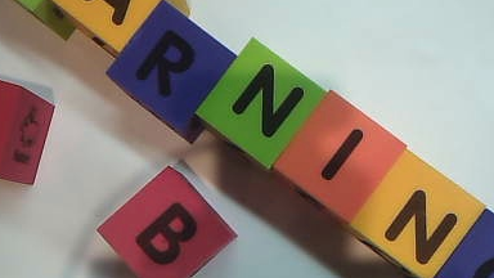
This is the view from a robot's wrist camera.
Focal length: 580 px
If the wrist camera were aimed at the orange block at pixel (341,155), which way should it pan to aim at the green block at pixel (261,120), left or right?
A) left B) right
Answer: A) left
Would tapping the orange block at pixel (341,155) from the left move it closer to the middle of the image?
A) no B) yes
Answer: A) no
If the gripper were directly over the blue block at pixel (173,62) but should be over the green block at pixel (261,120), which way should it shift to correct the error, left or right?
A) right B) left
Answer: A) right
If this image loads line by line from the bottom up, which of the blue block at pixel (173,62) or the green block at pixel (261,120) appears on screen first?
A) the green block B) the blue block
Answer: A) the green block
